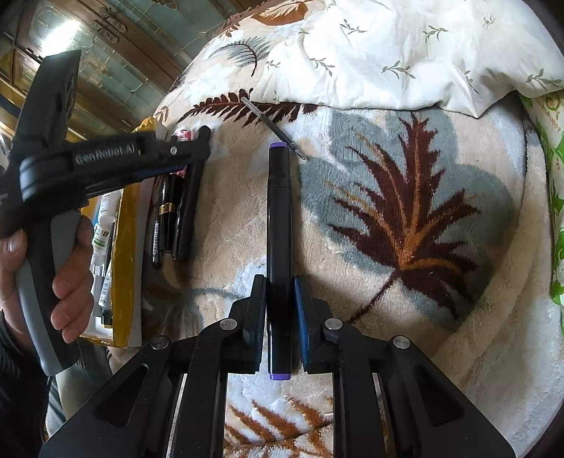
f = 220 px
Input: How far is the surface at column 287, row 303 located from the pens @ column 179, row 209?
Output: Looks like 12.2 centimeters.
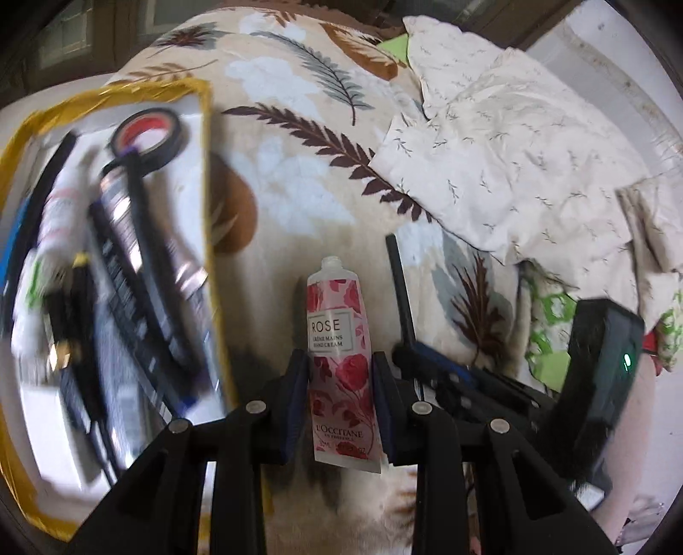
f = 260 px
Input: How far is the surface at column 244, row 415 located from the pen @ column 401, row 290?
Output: Looks like 15.3 centimeters.
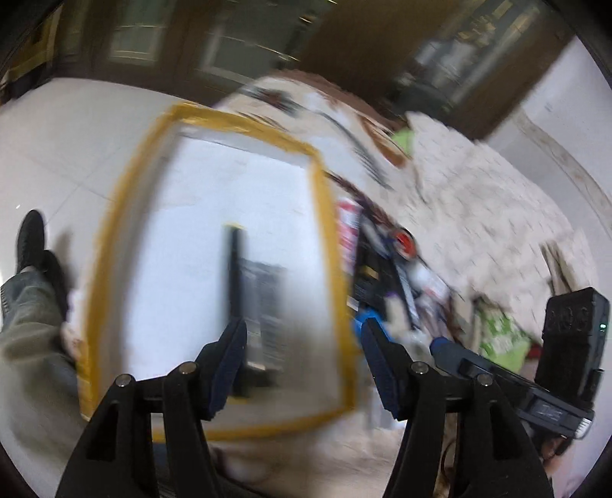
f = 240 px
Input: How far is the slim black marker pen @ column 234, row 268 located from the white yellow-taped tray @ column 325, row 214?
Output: Looks like 10.6 centimeters.
